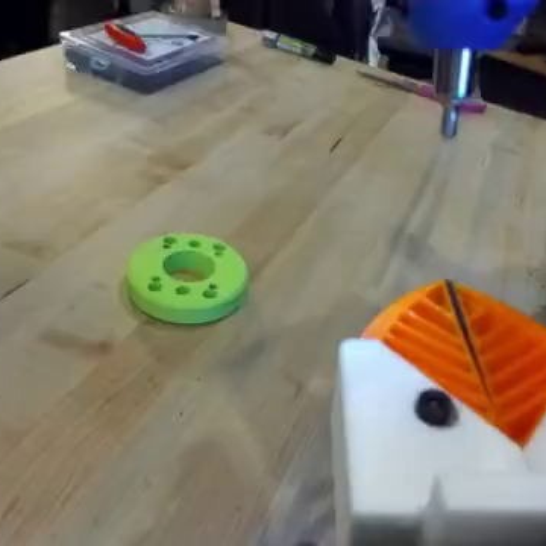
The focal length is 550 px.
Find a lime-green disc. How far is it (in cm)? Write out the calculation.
Pixel: (187, 267)
Endpoints: (128, 279), (247, 279)
Size in pixels = 247 - 128 = 119 px
True size: about 8.4 cm
Depth = focal length * true size / size in pixels = 550 * 8.4 / 119 = 38.8 cm
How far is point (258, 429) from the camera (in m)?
0.333
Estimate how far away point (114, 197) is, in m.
0.495
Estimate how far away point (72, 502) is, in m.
0.278
